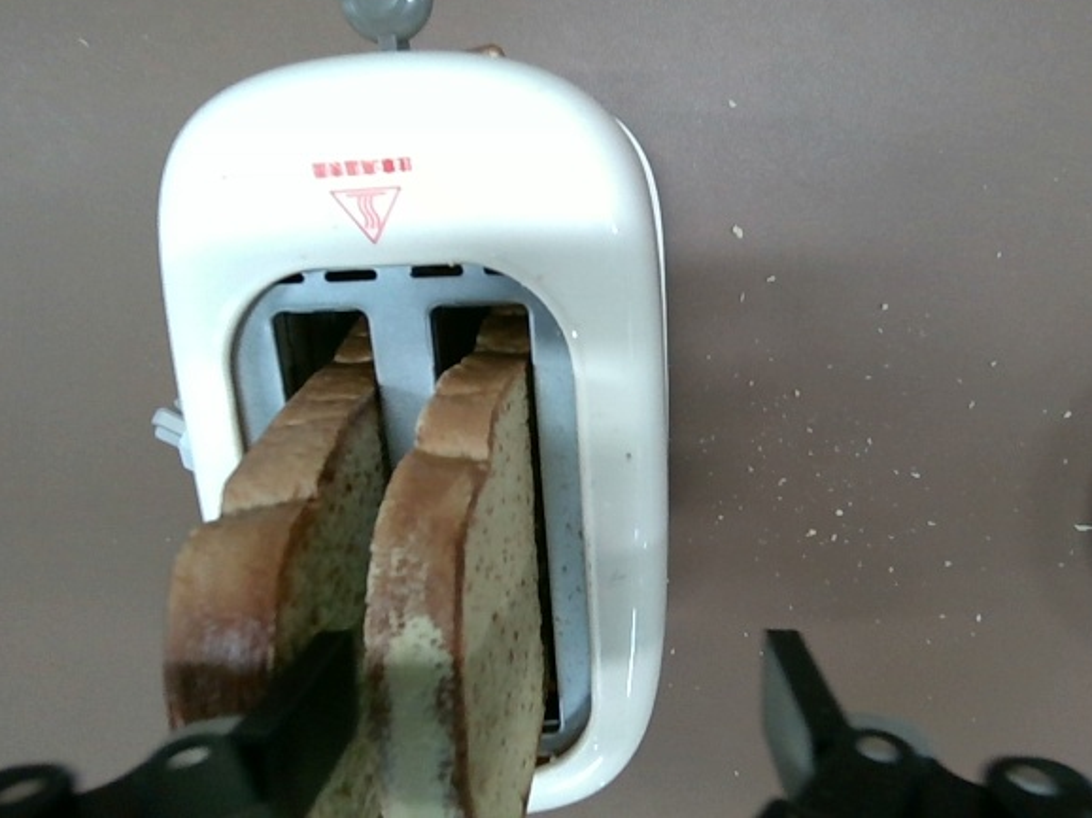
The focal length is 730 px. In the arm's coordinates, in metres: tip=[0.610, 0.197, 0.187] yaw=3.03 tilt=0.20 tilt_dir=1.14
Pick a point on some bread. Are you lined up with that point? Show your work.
Bread: pixel (403, 573)
Where the gripper would land: (577, 566)
Error right in the picture: about -0.022 m
Error up in the picture: about 0.038 m
Picture right, in the arm's axes = (cos(yaw), sin(yaw)) = (cos(3.03), sin(3.03)) = (-0.994, 0.111)
Picture up, in the arm's axes = (-sin(yaw), cos(yaw)) = (-0.111, -0.994)
Move = error right * picture right + error up * picture up = -0.022 * (-0.994, 0.111) + 0.038 * (-0.111, -0.994) = (0.018, -0.040) m
Goal = tip + move = (0.610, 0.197) + (0.018, -0.040) = (0.628, 0.157) m
Length of the move = sqrt(0.018^2 + (-0.040)^2) = 0.044 m
Lined up (within 0.02 m)? 0.044 >= 0.02, so no
